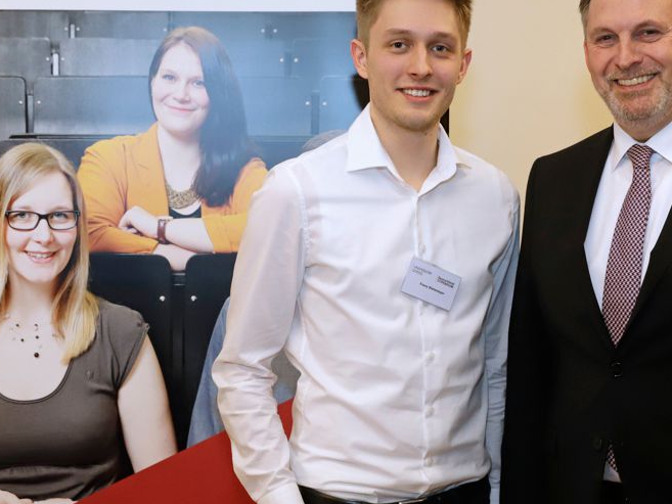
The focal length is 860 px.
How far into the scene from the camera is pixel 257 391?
169 cm

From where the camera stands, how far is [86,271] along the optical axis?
8.31ft

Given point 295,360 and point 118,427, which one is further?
point 118,427

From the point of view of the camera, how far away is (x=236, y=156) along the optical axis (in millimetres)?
2511

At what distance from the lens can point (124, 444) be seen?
2573mm

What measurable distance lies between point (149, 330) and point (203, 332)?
15cm

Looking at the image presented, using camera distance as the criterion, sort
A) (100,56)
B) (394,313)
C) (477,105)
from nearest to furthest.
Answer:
(394,313) → (100,56) → (477,105)

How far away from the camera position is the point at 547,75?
3.47 m

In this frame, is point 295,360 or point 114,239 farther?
point 114,239

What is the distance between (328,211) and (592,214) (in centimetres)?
52

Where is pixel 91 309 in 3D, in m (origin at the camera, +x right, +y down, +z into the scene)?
(-0.70, 0.17, 2.54)

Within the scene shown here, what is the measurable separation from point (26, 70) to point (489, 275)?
1511 mm

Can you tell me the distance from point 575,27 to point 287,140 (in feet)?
5.08

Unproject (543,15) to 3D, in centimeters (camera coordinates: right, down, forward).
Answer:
(85, -96, 344)

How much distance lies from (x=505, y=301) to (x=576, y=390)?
0.34m

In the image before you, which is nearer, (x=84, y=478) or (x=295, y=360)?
(x=295, y=360)

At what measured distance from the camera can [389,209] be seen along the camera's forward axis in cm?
169

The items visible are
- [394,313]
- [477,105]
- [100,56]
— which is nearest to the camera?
[394,313]

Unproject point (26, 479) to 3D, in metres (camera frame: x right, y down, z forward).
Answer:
(-0.90, 0.66, 2.57)

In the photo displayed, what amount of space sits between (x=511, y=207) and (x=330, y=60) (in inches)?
35.0

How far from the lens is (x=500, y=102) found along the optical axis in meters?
3.47

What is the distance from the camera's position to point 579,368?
1.59 m

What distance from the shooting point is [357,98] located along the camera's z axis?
2532 mm
